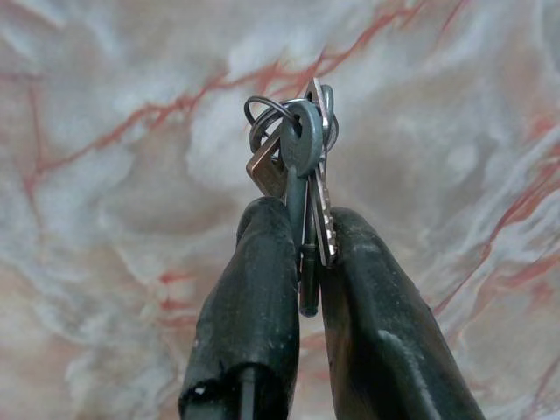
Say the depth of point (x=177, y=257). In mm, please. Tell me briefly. Measured from the camera, point (x=177, y=257) is 214 mm away.
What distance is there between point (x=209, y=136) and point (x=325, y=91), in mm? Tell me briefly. A string stretched from point (x=209, y=136) to point (x=325, y=91) would measure 99 mm.
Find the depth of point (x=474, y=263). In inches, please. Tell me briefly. Looking through the camera, point (x=474, y=263) is about 11.6 in away.
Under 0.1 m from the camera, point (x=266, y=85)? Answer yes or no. no
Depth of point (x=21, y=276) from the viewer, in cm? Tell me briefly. Point (x=21, y=276) appears at a camera distance of 19.4 cm.
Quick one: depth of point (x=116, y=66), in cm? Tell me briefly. Point (x=116, y=66) appears at a camera distance of 15.2 cm.
